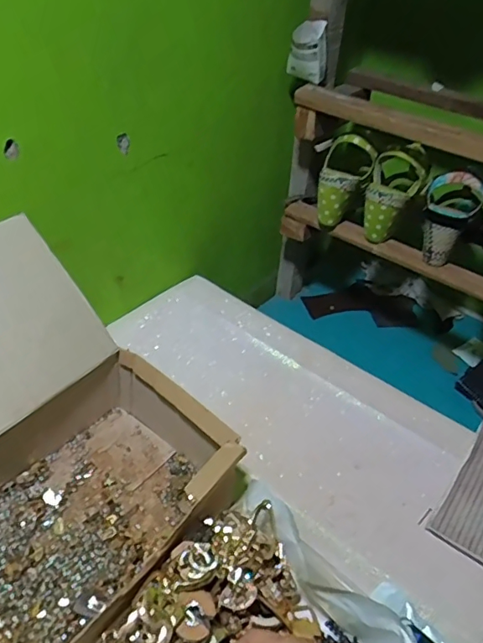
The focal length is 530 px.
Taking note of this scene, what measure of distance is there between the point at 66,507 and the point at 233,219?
0.56 meters

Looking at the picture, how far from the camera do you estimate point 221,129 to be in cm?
80.8

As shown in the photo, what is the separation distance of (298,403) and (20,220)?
1.352ft

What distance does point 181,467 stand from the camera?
622 millimetres

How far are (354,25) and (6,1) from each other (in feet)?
2.43

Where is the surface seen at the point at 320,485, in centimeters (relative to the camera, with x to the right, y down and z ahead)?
(9.4, 19.6, 62.9)

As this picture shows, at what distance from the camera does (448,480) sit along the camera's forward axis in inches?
24.49

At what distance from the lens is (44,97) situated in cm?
55.6

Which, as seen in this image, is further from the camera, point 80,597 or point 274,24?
point 274,24

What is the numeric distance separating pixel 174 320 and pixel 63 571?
37.7 cm

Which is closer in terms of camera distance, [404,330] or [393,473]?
[393,473]

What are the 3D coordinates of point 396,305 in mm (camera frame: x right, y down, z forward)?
(324, -33, 1097)

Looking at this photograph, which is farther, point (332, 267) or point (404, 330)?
point (332, 267)

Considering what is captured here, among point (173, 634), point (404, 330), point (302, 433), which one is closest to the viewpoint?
point (173, 634)

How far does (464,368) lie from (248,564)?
0.63 meters

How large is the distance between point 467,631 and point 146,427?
40.6 cm

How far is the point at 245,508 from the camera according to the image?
0.52 m

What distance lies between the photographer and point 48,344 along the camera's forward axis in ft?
1.88

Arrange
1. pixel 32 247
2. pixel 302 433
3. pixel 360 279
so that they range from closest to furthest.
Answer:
pixel 32 247, pixel 302 433, pixel 360 279

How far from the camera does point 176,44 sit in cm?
63.5

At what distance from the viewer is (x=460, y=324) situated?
1057mm

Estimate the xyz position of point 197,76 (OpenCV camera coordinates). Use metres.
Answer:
(-0.058, -0.322, 0.688)

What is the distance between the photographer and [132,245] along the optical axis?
2.513 ft
